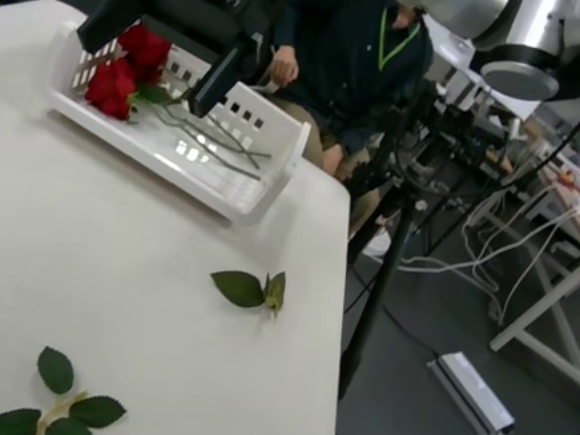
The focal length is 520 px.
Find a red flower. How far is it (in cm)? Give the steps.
Location: (111, 88)
Edge pixels: (104, 112), (120, 58)
Apparent size = √((120 - 104)² + (112 - 58)²) = 56 px
True size ≈ 8.4 cm
Distance = focal length × true size / apparent size = 520 × 8.4 / 56 = 78.0 cm
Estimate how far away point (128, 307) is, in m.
0.551
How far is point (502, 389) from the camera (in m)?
2.520
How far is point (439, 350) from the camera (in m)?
2.452
